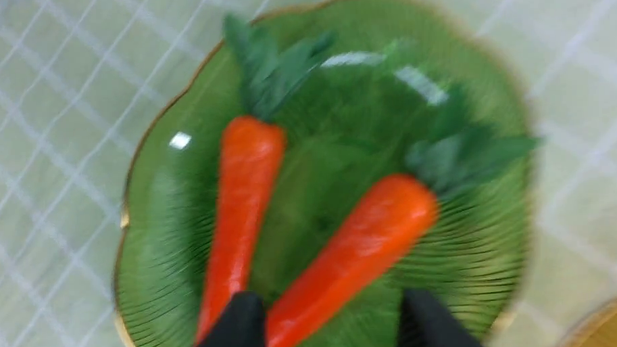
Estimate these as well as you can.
Operator: Estimate how far from the lens the surface at column 463, row 218 is. Round it. Spell it out.
Robot: Thirty-four centimetres
Operator: Looking at this photo, what's the depth of the surface at column 314, row 284? Round it. Spell it out.
Robot: Thirty-four centimetres
Operator: nearer the camera? the surface at column 597, row 167 or the surface at column 127, row 253
Robot: The surface at column 597, row 167
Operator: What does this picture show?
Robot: Two carrots with leafy tops lie on a scalloped glass plate, which rests on a pale cloth with a criss-cross pattern, with dark gripper tips at the bottom edge.
Operator: How much distance separates the camera from the carrots at pixel column 238, row 206? Round it. Spell it out.
Robot: Thirty-seven centimetres
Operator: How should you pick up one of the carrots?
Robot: Close your gripper gently across the narrow width of its body, rather than pulling on the leafy top.
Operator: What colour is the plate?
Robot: The plate is green with a gold-coloured rim.
